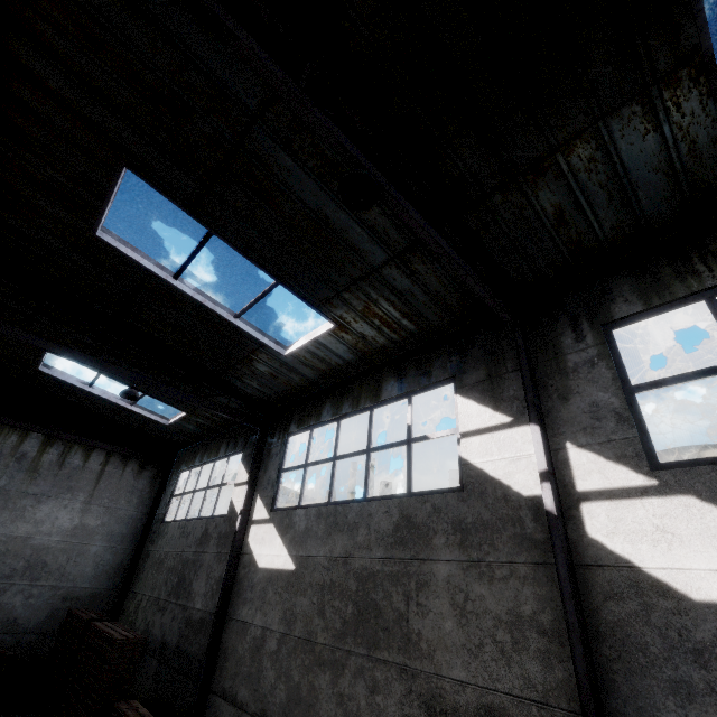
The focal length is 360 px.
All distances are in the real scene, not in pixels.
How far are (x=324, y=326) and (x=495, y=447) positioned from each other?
4285 millimetres

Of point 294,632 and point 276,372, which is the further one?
point 276,372

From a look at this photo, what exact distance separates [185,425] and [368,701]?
1112 centimetres

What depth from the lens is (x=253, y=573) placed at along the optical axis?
8555 millimetres

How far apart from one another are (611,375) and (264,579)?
804cm

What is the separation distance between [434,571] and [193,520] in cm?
989

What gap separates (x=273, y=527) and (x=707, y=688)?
303 inches

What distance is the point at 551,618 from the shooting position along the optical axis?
163 inches

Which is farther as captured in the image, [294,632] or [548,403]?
[294,632]

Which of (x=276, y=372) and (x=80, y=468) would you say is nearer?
(x=276, y=372)

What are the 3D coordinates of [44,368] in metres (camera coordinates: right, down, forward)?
(-10.35, 0.31, 11.81)

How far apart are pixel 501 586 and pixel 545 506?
123cm

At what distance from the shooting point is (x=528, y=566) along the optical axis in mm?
4543

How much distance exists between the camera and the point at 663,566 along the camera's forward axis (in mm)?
3680

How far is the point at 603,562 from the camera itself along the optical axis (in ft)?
13.2

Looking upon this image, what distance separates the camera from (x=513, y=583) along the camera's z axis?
15.0ft

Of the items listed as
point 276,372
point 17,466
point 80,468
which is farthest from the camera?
point 80,468

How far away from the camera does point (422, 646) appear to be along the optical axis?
16.6 ft

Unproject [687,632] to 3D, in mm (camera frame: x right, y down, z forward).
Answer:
(3101, 2583, 3381)

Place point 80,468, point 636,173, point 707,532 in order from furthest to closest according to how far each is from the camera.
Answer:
point 80,468, point 636,173, point 707,532

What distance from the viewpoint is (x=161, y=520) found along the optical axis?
14312mm

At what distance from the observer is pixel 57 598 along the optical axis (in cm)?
1242

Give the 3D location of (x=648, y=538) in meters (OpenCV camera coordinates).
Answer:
(3.11, 1.93, 3.86)
